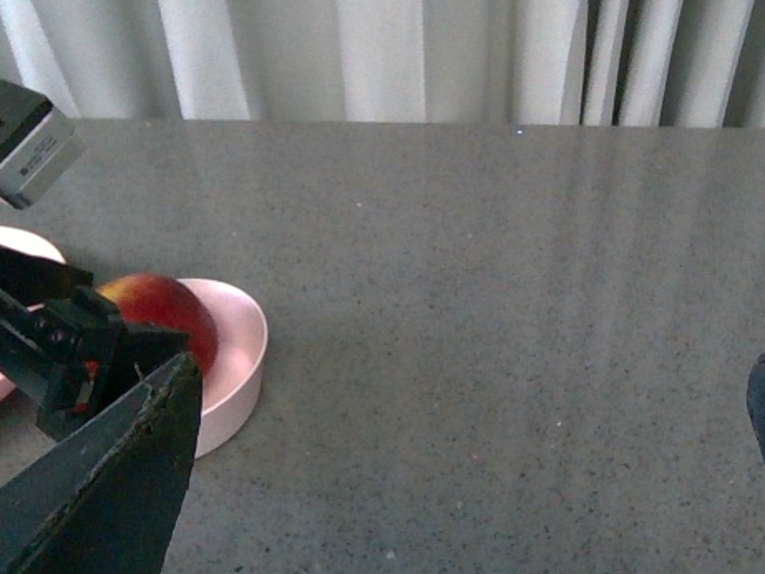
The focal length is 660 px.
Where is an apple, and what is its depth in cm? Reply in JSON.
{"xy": [156, 299], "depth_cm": 36.3}
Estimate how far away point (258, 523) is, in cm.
33.2
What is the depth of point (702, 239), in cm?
54.2
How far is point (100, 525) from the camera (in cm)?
7.3
